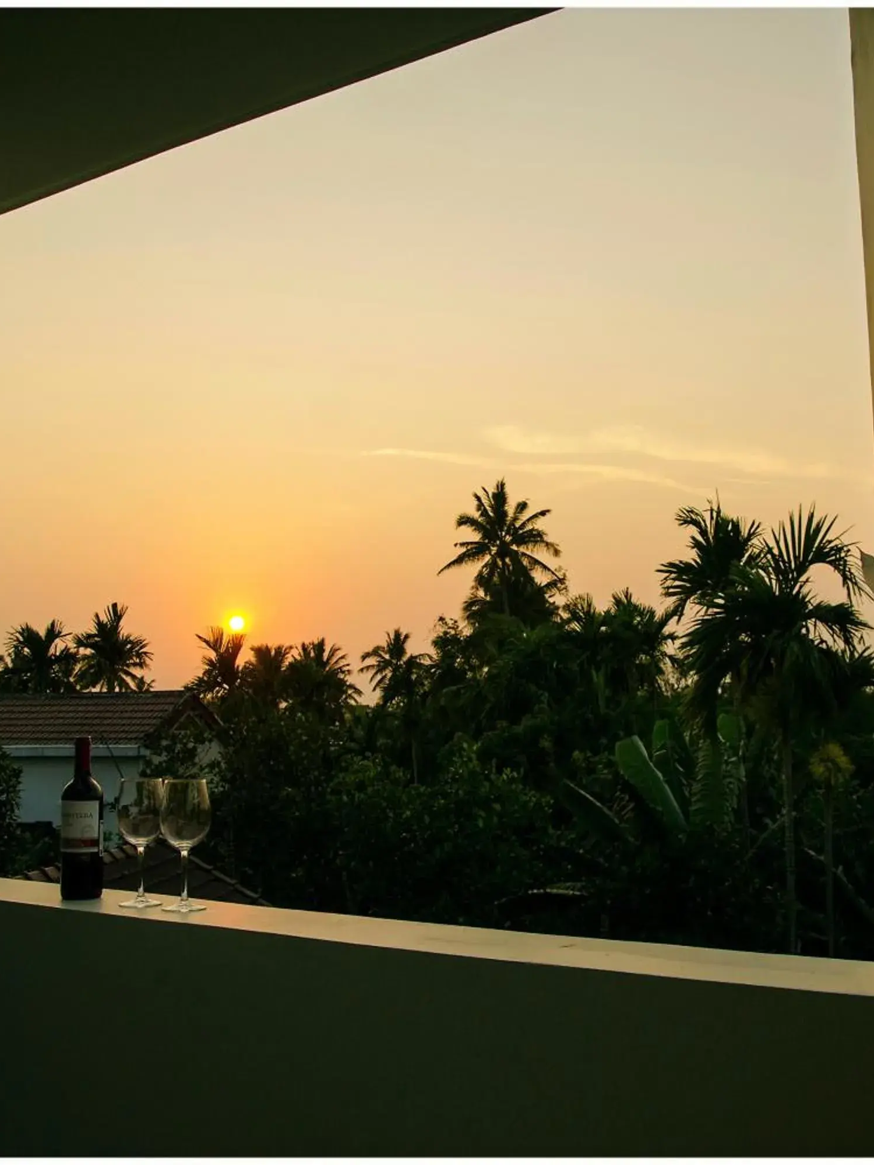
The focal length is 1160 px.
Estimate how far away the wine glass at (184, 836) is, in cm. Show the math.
Endpoints: (185, 778), (185, 914)
True size ≈ 23.3 cm
Size in pixels = 914 - 778 = 136 px
Distance = focal length × true size / size in pixels = 1160 × 23.3 / 136 = 198.7 cm
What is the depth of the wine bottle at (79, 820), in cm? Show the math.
Endpoints: (82, 736), (81, 902)
True size ≈ 30.1 cm
Size in pixels = √((82 - 81)² + (902 - 736)²) = 166 px
Distance = focal length × true size / size in pixels = 1160 × 30.1 / 166 = 210.3 cm
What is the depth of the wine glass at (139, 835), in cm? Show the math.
Endpoints: (139, 777), (139, 909)
True size ≈ 23.1 cm
Size in pixels = 909 - 777 = 132 px
Distance = focal length × true size / size in pixels = 1160 × 23.1 / 132 = 203.0 cm
